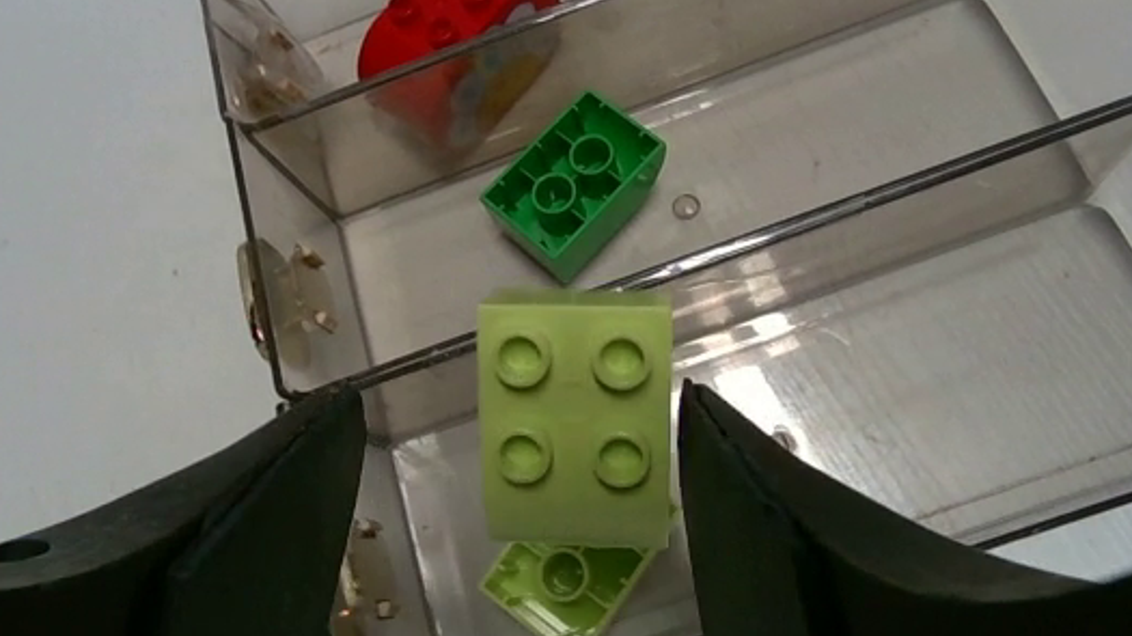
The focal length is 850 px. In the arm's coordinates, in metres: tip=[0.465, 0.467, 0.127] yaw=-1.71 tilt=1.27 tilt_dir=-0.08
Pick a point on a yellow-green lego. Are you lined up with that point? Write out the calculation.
Yellow-green lego: at (576, 419)
Spot straight below the gripper: (519, 404)
Gap right in the image ~ 0.011 m
Gap up in the image ~ -0.005 m
Image right, in the arm's axes = (cos(yaw), sin(yaw)) = (cos(-1.71), sin(-1.71)) = (-0.139, -0.990)
Image up, in the arm's axes = (-sin(yaw), cos(yaw)) = (0.990, -0.139)
Move = gap right * image right + gap up * image up = 0.011 * (-0.139, -0.990) + (-0.005) * (0.990, -0.139) = (-0.006, -0.010) m
New position = tip + move = (0.465, 0.467) + (-0.006, -0.010) = (0.459, 0.457) m
Length of the move = sqrt((-0.006)**2 + (-0.010)**2) = 0.012 m
Lined up (within 0.02 m)? 0.012 < 0.02, so yes
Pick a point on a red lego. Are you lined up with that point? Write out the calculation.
Red lego: at (453, 29)
Spot straight below the gripper: (519, 404)
Gap right in the image ~ -0.033 m
Gap up in the image ~ 0.127 m
Image right, in the arm's axes = (cos(yaw), sin(yaw)) = (cos(-1.71), sin(-1.71)) = (-0.139, -0.990)
Image up, in the arm's axes = (-sin(yaw), cos(yaw)) = (0.990, -0.139)
Move = gap right * image right + gap up * image up = -0.033 * (-0.139, -0.990) + 0.127 * (0.990, -0.139) = (0.130, 0.015) m
New position = tip + move = (0.465, 0.467) + (0.130, 0.015) = (0.595, 0.482) m
Length of the move = sqrt(0.130**2 + 0.015**2) = 0.131 m
Lined up (within 0.02 m)? 0.131 >= 0.02, so no
